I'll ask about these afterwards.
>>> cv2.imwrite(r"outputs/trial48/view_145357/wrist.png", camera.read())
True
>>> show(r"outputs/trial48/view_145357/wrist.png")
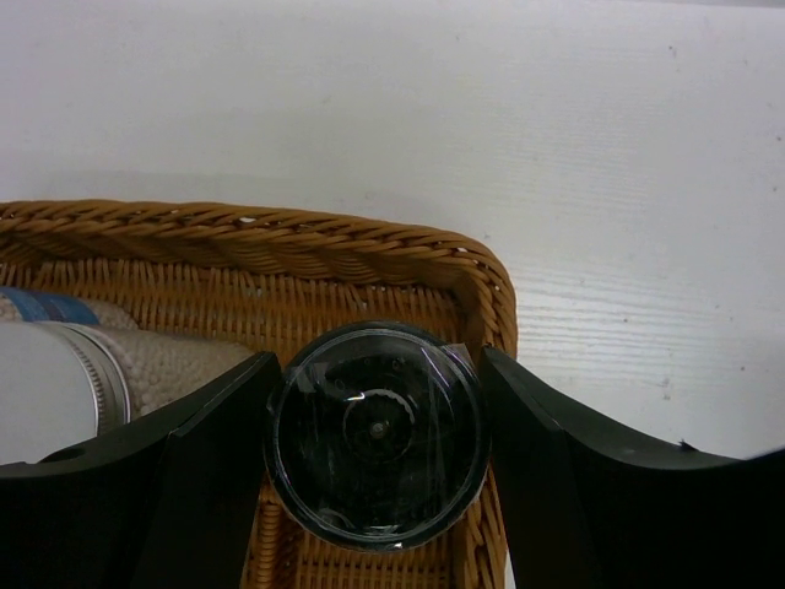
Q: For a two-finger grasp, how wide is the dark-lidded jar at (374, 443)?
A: Roughly 0.058 m
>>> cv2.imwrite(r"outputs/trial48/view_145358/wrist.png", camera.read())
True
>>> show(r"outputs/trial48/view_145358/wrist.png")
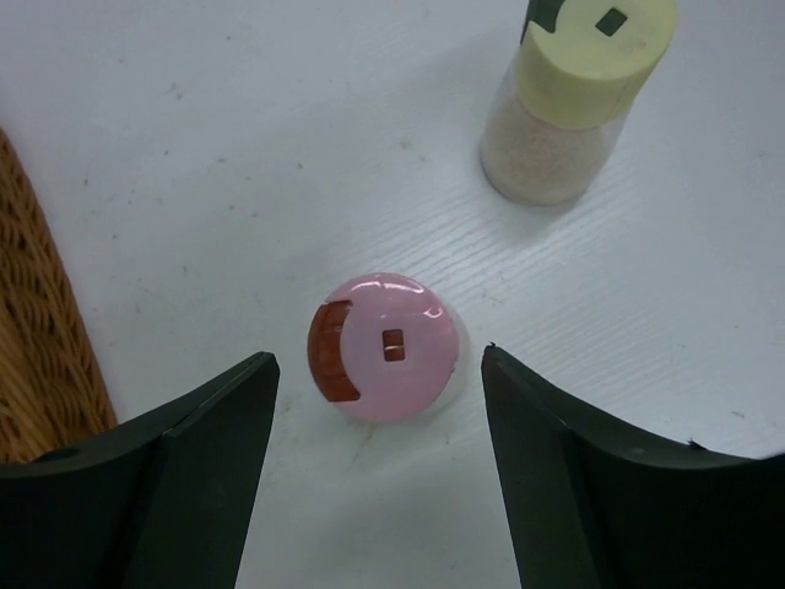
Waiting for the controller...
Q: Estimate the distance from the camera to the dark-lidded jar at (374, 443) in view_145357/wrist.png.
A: Roughly 0.127 m
